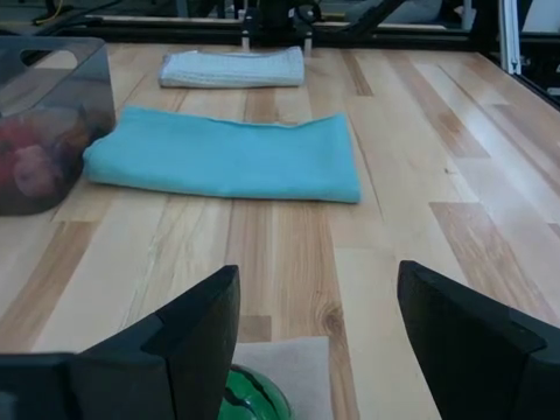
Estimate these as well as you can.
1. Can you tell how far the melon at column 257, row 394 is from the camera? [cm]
From where the picture was taken, the melon at column 257, row 394 is about 12 centimeters away.
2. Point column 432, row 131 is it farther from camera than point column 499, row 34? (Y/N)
N.
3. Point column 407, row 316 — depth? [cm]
The distance between the camera and point column 407, row 316 comes out to 10 centimeters.
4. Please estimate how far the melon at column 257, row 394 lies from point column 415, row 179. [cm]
The melon at column 257, row 394 and point column 415, row 179 sit about 28 centimeters from each other.
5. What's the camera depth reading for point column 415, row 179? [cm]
The depth of point column 415, row 179 is 35 centimeters.
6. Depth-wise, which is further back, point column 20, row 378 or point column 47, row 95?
Comparing point column 47, row 95 and point column 20, row 378, the more distant object is point column 47, row 95.
